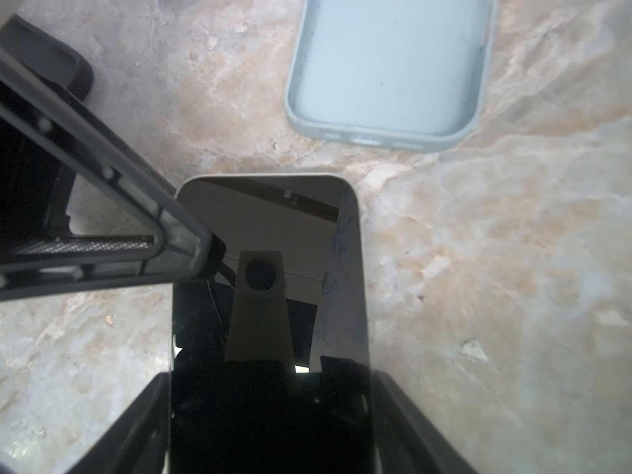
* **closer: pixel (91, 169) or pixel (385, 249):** pixel (91, 169)
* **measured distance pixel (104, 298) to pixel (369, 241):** 12.6 centimetres
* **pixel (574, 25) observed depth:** 12.1 centimetres
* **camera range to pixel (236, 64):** 12.8 centimetres
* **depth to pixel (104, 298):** 11.4 centimetres
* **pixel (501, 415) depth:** 10.2 centimetres
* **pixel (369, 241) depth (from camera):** 11.2 centimetres
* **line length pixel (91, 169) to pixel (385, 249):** 10.1 centimetres
